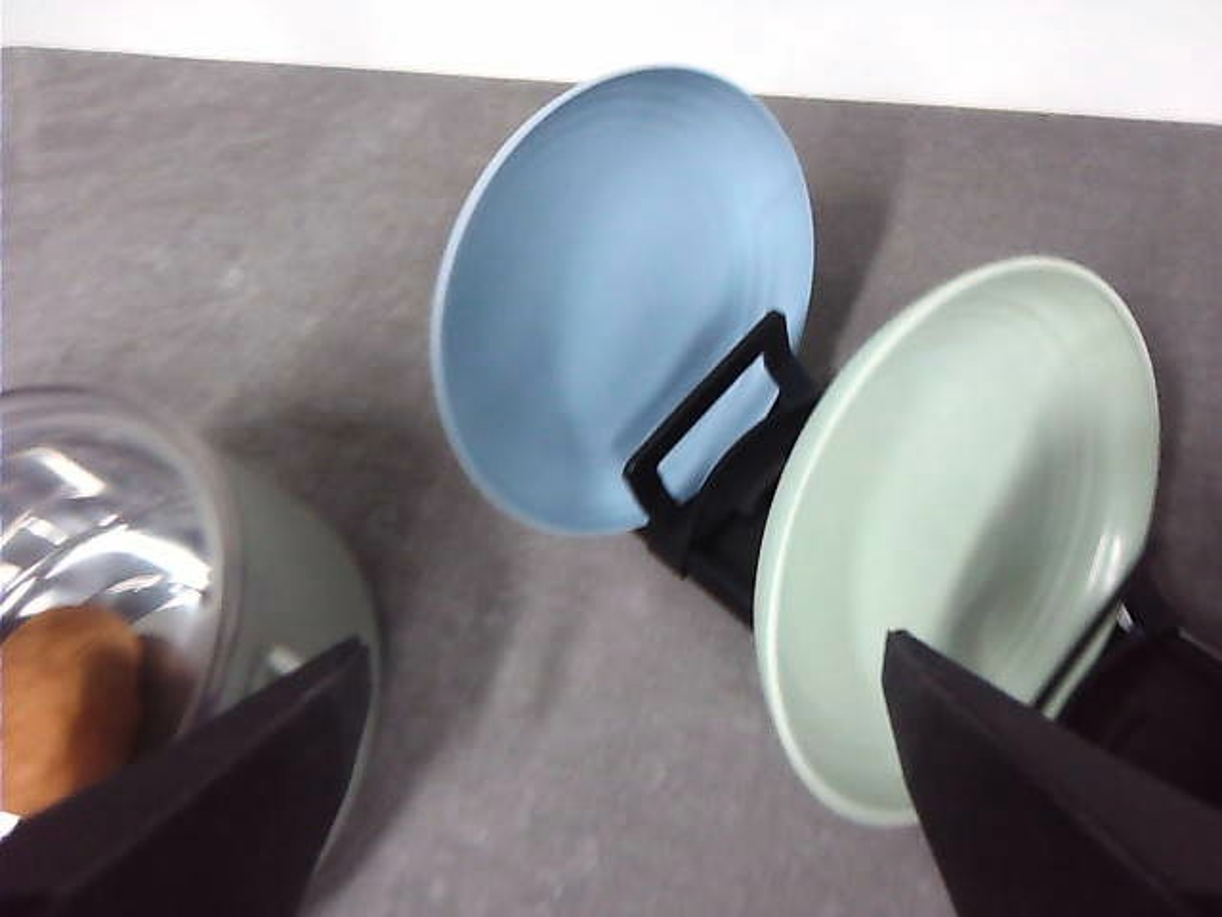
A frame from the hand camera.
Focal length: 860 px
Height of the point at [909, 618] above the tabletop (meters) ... 0.07
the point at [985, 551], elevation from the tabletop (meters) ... 0.06
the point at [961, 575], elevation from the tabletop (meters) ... 0.06
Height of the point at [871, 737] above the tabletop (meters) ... 0.07
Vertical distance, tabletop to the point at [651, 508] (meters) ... 0.04
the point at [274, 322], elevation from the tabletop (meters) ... 0.00
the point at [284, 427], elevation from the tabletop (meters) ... 0.00
